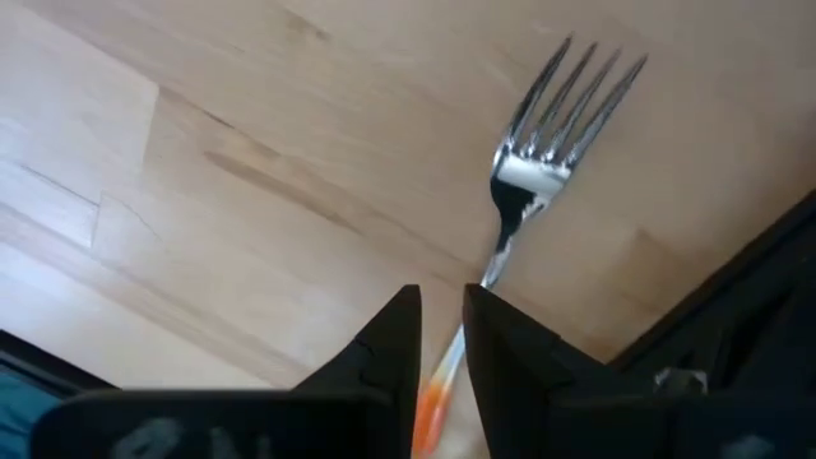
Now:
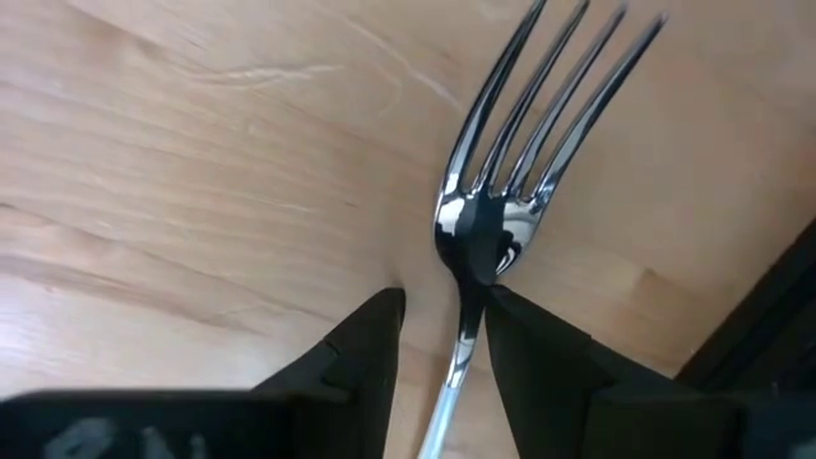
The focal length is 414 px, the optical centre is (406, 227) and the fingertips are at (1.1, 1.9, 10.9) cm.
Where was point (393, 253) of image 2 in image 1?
[460, 183]
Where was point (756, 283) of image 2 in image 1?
[733, 256]
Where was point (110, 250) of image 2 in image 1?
[276, 159]
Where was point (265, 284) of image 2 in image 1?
[370, 197]
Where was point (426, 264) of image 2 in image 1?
[482, 195]
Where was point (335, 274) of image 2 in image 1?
[418, 197]
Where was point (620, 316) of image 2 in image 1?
[617, 265]
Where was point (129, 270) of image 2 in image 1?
[285, 174]
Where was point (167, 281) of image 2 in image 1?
[307, 185]
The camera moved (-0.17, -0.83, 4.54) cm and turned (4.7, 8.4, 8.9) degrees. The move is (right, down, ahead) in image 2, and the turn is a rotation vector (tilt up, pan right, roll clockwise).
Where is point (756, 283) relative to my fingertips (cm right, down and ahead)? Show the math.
In image 1: (733, 256)
Lens distortion: small
Without the rotation = (733, 256) rotated by (-4.7, -8.4, -8.9) degrees = (648, 244)
Parallax in x = 648 - 756 = -108 px
Pixels from centre = 648 - 406 = 242 px
Depth = (focal length * move right - pixels from centre * move ahead) / parallax = (414 * (-0.17) - 242 * 4.54) / (-108) = (-70.38 - 1098.68) / (-108) = -1169.06 / (-108) = 10.8 cm
Right of the camera ~ 9.3 cm
Down from the camera ~ 1.5 cm
From the fingertips = (right, down, depth) - fingertips = (9.3, 1.5, 10.8) - (1.1, 1.9, 10.9) = (8.2, -0.4, -0.1) cm
Would the fingertips close on that exact spot? no
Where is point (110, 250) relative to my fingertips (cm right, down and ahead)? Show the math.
In image 1: (276, 159)
Lens distortion: small
Without the rotation = (276, 159) rotated by (-4.7, -8.4, -8.9) degrees = (200, 217)
Parallax in x = 200 - 110 = 90 px
Pixels from centre = 200 - 406 = -206 px
Depth = (focal length * move right - pixels from centre * move ahead) / parallax = (414 * (-0.17) - (-206) * 4.54) / 90 = (-70.38 - (-935.24)) / 90 = 864.86 / 90 = 9.6 cm
Right of the camera = (x - centre x) * depth / focal length = (110 - 406) * 9.6 / 414 = -6.9 cm
Down from the camera = (y - centre y) * depth / focal length = (250 - 227) * 9.6 / 414 = 0.5 cm
From the fingertips = (right, down, depth) - fingertips = (-6.9, 0.5, 9.6) - (1.1, 1.9, 10.9) = (-8.0, -1.4, -1.3) cm
Would the fingertips close on that exact spot? no
